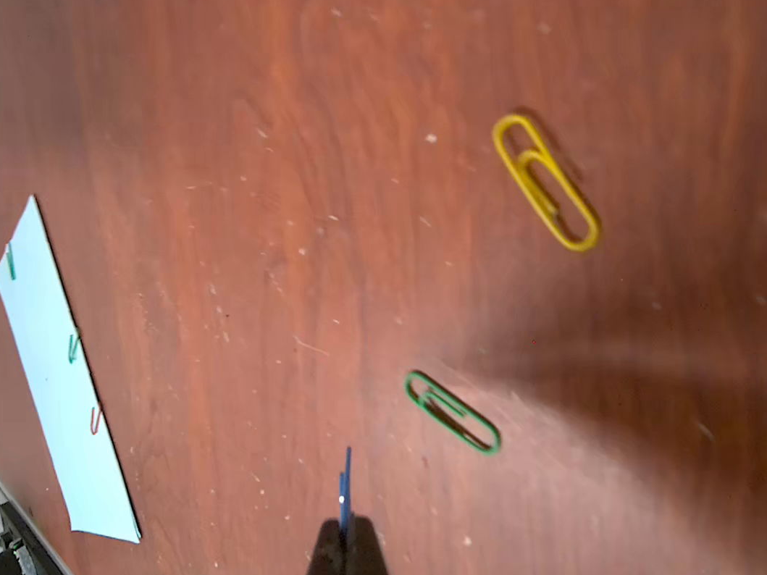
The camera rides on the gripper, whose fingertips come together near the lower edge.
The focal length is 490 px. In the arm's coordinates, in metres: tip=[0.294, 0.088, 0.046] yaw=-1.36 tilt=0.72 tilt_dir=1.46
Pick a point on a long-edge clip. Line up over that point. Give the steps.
Long-edge clip: pixel (535, 153)
Going straight down, the gripper lands at: (452, 453)
Error right in the picture ~ 0.015 m
Error up in the picture ~ 0.069 m
Picture right, in the arm's axes = (cos(yaw), sin(yaw)) = (cos(-1.36), sin(-1.36)) = (0.209, -0.978)
Picture up, in the arm's axes = (-sin(yaw), cos(yaw)) = (0.978, 0.209)
Move = error right * picture right + error up * picture up = 0.015 * (0.209, -0.978) + 0.069 * (0.978, 0.209) = (0.071, 0.000) m
Target = tip + move = (0.294, 0.088) + (0.071, 0.000) = (0.365, 0.088) m
Distance to move = sqrt(0.071**2 + 0.000**2) = 0.071 m
Already lined up (within 0.02 m)? 0.071 >= 0.02, so no
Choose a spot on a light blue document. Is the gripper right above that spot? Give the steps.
Light blue document: pixel (28, 276)
Going straight down, the gripper lands at: (452, 453)
Error right in the picture ~ -0.332 m
Error up in the picture ~ -0.016 m, ignoring height (the point only appears above the landing spot because of the viewpoint)
Picture right, in the arm's axes = (cos(yaw), sin(yaw)) = (cos(-1.36), sin(-1.36)) = (0.209, -0.978)
Picture up, in the arm's axes = (-sin(yaw), cos(yaw)) = (0.978, 0.209)
Move = error right * picture right + error up * picture up = -0.332 * (0.209, -0.978) + (-0.016) * (0.978, 0.209) = (-0.085, 0.321) m
Target = tip + move = (0.294, 0.088) + (-0.085, 0.321) = (0.209, 0.409) m
Distance to move = sqrt((-0.085)**2 + 0.321**2) = 0.332 m
Lined up (within 0.02 m)? 0.332 >= 0.02, so no
